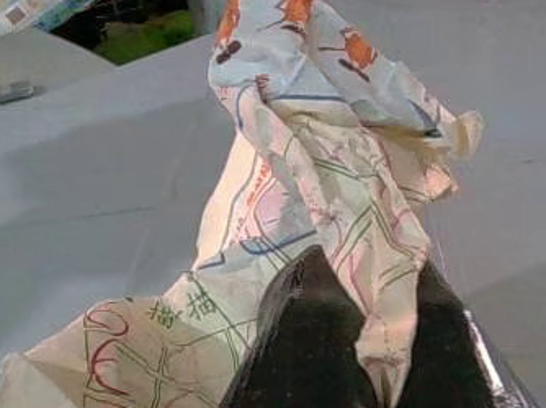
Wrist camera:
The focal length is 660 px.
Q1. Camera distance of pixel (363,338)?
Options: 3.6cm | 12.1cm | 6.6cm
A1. 6.6cm

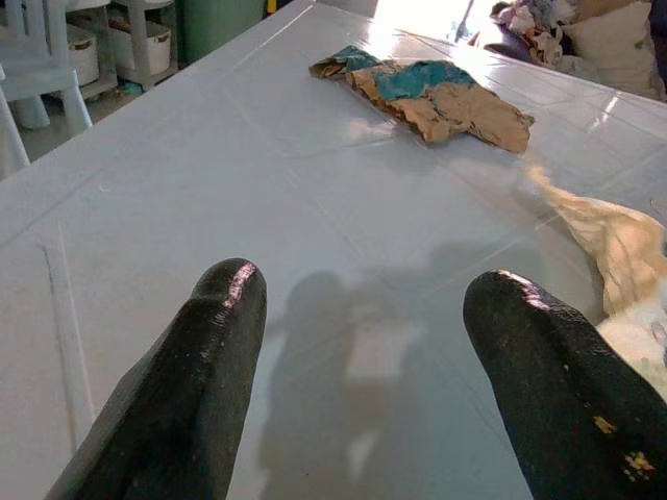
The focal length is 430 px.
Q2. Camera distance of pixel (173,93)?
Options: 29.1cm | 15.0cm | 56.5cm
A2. 29.1cm

